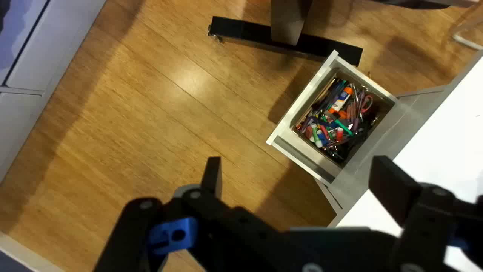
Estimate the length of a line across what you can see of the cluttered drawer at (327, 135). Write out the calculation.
Actual size ≈ 31.6 cm
Endpoints: (303, 168), (370, 79)
Size in the image = √((370 - 303)² + (168 - 79)²) = 111 px
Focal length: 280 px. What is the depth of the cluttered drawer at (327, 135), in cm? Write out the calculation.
Depth = focal length · actual size / size in the image = 280 · 31.6 / 111 = 79.7 cm
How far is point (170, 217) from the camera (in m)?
0.111
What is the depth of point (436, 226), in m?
0.088
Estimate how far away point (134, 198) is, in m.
1.331
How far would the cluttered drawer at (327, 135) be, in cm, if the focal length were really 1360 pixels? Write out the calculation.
Depth = focal length · actual size / size in the image = 1360 · 31.6 / 111 = 387.2 cm
